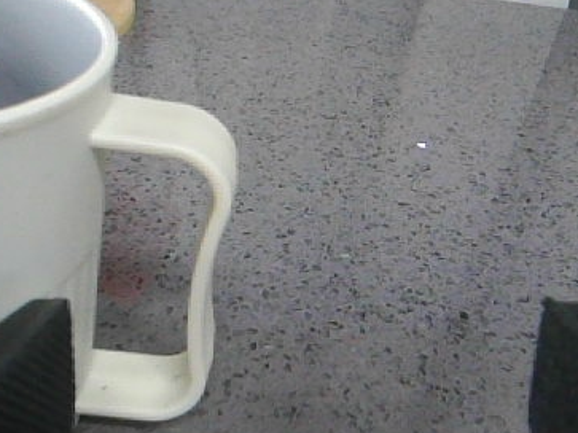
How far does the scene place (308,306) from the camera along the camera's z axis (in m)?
0.243

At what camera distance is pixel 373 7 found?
0.469 meters

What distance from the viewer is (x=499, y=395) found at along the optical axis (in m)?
0.224

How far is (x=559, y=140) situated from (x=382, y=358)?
17.7 centimetres

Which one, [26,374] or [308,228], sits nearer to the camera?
[26,374]

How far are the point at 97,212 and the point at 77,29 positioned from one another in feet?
0.127

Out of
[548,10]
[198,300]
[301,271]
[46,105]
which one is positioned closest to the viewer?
[46,105]

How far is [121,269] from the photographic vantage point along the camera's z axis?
0.244 metres

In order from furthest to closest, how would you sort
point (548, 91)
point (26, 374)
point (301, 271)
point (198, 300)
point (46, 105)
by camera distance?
1. point (548, 91)
2. point (301, 271)
3. point (198, 300)
4. point (46, 105)
5. point (26, 374)

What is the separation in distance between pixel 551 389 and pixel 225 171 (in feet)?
0.235

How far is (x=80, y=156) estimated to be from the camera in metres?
0.143

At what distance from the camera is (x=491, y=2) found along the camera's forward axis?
50.3 cm

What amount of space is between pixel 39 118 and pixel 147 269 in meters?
0.122

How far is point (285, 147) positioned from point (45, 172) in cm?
19.0

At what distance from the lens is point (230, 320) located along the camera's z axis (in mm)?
233

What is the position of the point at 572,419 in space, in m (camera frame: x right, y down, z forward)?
(0.037, 0.026, 0.104)

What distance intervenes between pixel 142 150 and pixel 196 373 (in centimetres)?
6.1

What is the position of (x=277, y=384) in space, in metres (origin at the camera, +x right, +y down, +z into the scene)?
(-0.003, 0.045, 0.216)

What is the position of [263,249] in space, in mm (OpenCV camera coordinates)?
(-8, 11, 263)

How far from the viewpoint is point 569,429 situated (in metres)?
0.106

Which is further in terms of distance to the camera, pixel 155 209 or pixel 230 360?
pixel 155 209

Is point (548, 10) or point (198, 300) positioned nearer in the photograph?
point (198, 300)

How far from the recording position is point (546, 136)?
1.181 ft
